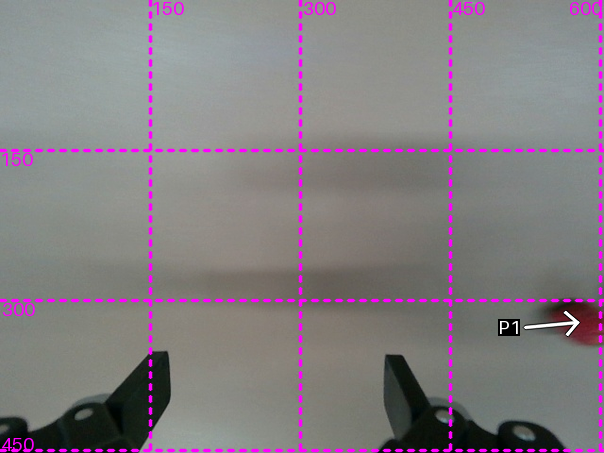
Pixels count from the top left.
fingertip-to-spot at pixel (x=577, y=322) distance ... 0.22m
